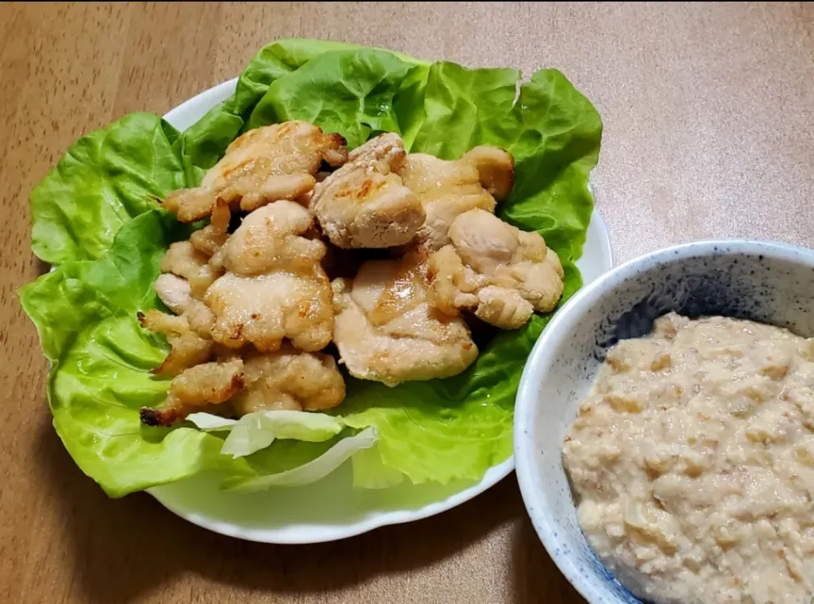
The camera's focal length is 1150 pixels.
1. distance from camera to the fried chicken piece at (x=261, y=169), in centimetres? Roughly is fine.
around 51 centimetres
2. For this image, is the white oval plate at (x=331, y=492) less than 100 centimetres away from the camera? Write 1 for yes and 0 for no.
1
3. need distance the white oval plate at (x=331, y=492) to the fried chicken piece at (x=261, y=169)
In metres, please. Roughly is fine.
around 0.15 metres
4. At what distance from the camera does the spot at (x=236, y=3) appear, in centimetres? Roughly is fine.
around 63 centimetres
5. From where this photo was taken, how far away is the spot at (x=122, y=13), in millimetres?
around 632 millimetres
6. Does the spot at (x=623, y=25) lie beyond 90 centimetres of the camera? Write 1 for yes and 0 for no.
0
